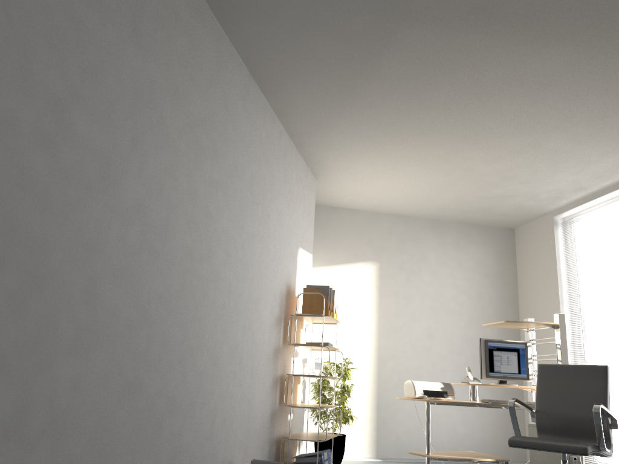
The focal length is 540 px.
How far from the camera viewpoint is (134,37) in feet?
8.07

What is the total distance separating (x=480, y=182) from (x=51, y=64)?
475 cm

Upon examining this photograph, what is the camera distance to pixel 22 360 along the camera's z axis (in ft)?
5.82

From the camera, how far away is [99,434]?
2165mm

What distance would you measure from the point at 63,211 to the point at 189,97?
1.24m

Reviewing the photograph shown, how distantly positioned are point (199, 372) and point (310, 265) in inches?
106

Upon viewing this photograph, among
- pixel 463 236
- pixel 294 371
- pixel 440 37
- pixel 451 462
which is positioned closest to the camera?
pixel 440 37

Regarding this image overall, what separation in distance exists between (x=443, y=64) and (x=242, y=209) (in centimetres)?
172

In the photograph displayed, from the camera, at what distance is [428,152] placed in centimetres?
511

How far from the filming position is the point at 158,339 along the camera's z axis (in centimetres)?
262

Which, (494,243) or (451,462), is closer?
(451,462)

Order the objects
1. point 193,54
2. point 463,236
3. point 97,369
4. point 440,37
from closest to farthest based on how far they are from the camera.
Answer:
point 97,369, point 193,54, point 440,37, point 463,236

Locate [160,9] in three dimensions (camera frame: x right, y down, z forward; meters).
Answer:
(-0.75, -1.12, 2.69)

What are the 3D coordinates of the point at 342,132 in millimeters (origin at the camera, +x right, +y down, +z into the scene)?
(295, -891, 4804)

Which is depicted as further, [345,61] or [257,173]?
[257,173]

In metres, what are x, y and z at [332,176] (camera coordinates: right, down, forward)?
(0.25, -0.60, 5.84)

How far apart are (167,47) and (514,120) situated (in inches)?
116

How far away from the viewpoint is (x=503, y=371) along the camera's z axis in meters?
5.02

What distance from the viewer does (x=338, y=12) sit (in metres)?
3.26

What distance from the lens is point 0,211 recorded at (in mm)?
1698

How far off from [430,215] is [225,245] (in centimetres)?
410

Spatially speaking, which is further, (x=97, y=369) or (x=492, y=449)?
(x=492, y=449)

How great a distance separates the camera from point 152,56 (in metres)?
2.61
